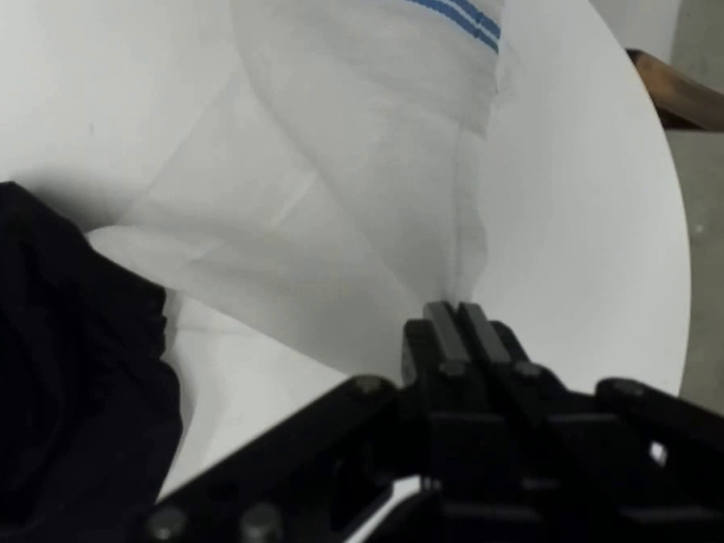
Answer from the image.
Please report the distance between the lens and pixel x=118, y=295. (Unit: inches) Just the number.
14.6
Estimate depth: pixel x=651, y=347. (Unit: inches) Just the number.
22.3
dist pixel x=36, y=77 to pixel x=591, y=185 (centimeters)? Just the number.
40.8
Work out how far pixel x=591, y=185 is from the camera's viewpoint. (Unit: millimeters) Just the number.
489
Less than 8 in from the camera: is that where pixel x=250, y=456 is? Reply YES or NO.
YES
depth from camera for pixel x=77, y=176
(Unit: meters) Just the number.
0.370
